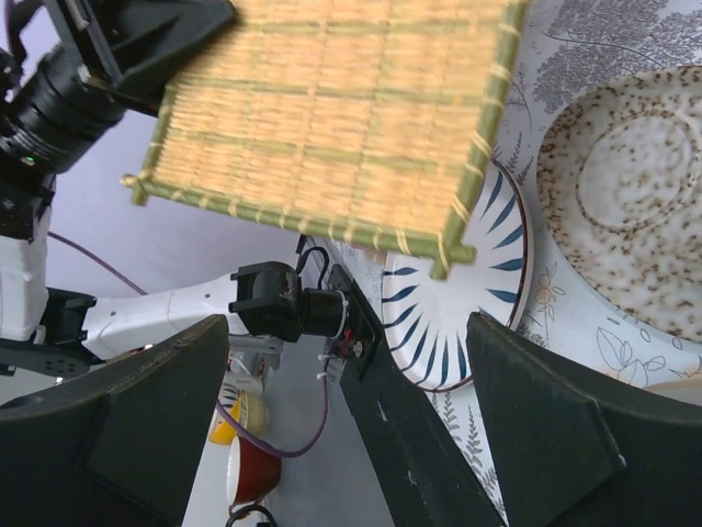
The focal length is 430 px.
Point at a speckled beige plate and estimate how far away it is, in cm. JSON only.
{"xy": [620, 161], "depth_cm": 24.0}
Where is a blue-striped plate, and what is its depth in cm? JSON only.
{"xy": [428, 312], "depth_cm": 39.2}
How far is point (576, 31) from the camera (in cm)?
29.2
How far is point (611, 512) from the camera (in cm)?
6.9
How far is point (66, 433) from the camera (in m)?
0.06
